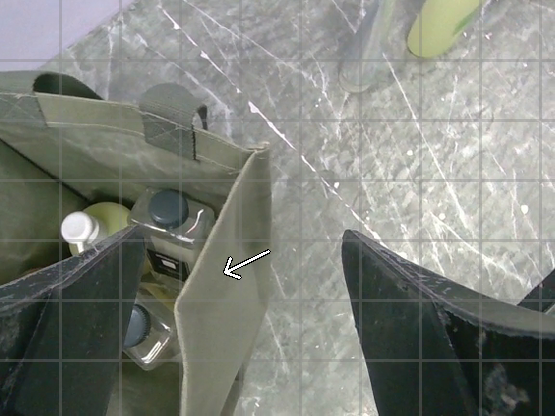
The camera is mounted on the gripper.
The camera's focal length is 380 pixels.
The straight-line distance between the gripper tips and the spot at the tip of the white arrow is 0.105 m.
